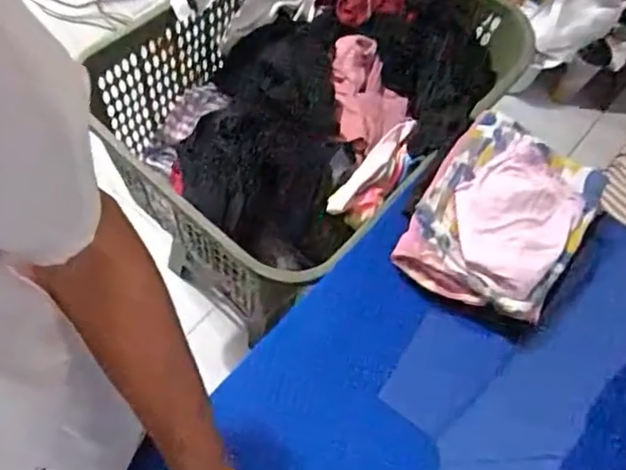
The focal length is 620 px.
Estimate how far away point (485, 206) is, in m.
0.612
